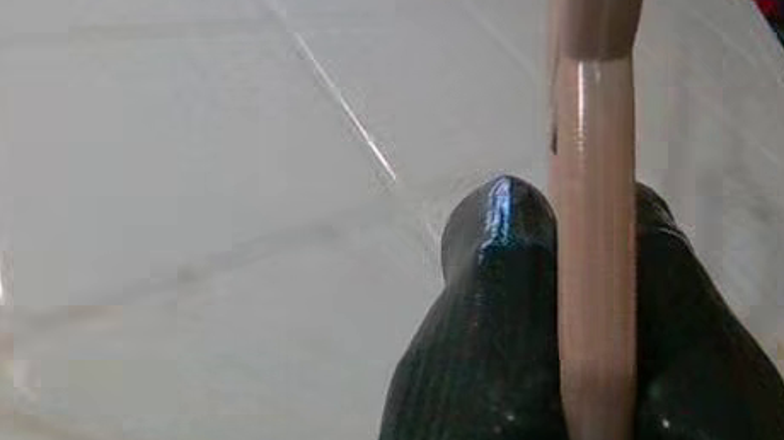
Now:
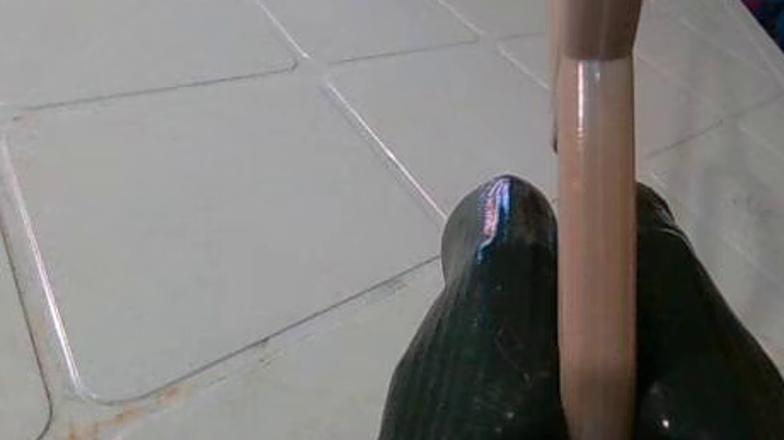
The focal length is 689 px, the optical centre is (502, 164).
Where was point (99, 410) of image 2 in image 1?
[18, 322]
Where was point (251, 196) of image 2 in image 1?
[202, 140]
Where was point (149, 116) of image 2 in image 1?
[113, 57]
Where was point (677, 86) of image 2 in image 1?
[663, 69]
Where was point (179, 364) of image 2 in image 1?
[104, 288]
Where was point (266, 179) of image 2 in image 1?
[220, 125]
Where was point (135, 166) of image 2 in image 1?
[91, 102]
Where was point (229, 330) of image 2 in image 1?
[158, 262]
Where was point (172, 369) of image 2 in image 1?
[96, 293]
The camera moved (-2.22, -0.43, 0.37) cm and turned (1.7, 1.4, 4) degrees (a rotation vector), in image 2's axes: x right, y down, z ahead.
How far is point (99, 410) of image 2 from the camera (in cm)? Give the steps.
Match in image 1: (18, 322)
Lens distortion: small
Corrected for the turn = (18, 322) rotated by (-1.7, -1.4, -4) degrees = (2, 382)
Parallax in x = 2 - 99 = -97 px
Pixels from centre = 2 - 502 = -500 px
Depth = (focal length * move right - pixels from centre * move ahead) / parallax = (689 * (-2.22) - (-500) * 0.37) / (-97) = (-1529.58 - (-185)) / (-97) = -1344.58 / (-97) = 13.9 cm
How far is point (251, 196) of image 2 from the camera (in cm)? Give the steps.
Match in image 1: (202, 140)
Lens distortion: small
Corrected for the turn = (202, 140) rotated by (-1.7, -1.4, -4) degrees = (182, 182)
Parallax in x = 182 - 251 = -69 px
Pixels from centre = 182 - 502 = -320 px
Depth = (focal length * move right - pixels from centre * move ahead) / parallax = (689 * (-2.22) - (-320) * 0.37) / (-69) = (-1529.58 - (-118.4)) / (-69) = -1411.18 / (-69) = 20.5 cm
